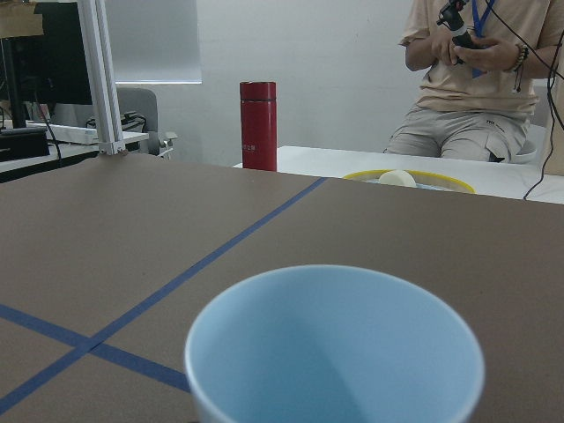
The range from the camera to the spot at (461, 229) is 39.6 cm.
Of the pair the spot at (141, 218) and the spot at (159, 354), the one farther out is the spot at (141, 218).
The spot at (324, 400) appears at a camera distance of 16.7 cm.
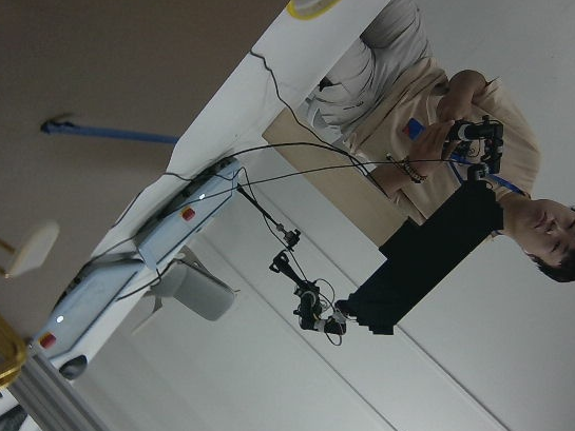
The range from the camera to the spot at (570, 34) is 212.1 cm.
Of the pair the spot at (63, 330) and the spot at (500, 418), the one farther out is the spot at (500, 418).
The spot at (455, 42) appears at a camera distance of 227.3 cm.
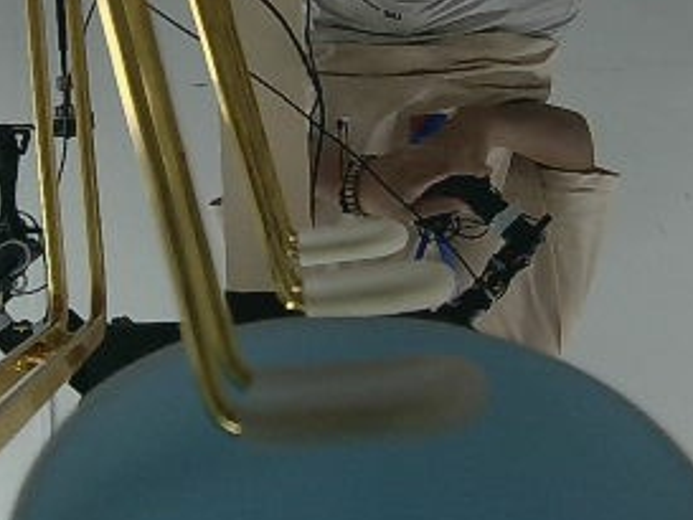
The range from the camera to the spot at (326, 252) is 24.7 cm.
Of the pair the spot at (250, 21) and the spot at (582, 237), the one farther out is the spot at (582, 237).
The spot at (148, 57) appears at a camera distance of 12.7 cm.
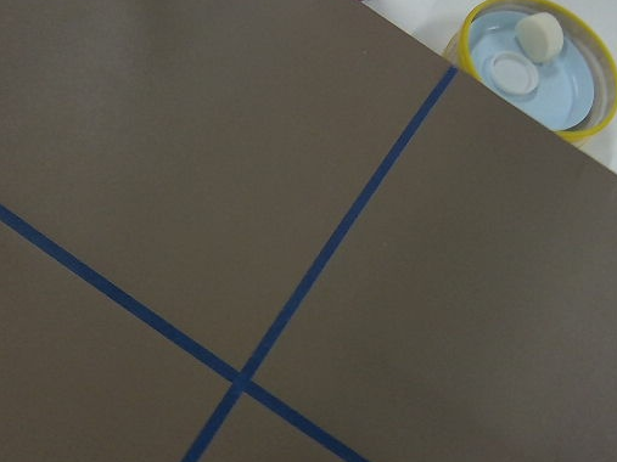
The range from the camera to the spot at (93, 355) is 42.0 cm.
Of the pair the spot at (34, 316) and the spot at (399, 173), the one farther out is the spot at (399, 173).
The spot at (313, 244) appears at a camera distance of 49.2 cm.
